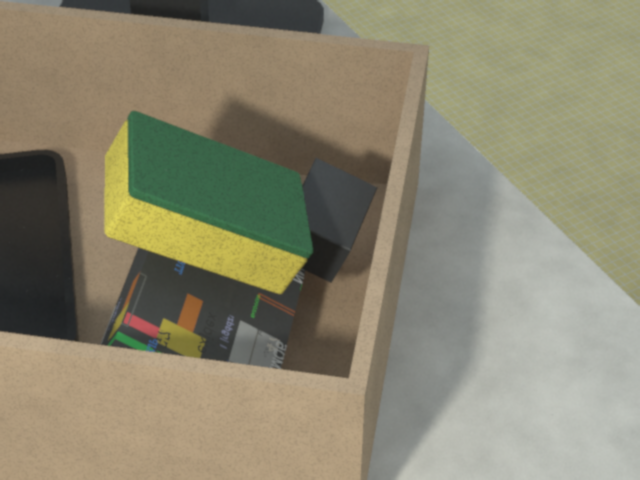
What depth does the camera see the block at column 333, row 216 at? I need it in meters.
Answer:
0.78 m
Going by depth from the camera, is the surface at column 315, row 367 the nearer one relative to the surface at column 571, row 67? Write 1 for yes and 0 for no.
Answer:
1
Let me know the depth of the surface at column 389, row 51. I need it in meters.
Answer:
0.85 m
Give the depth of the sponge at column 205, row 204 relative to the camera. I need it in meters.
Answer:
0.70 m
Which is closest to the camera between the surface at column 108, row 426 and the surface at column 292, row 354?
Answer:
the surface at column 108, row 426
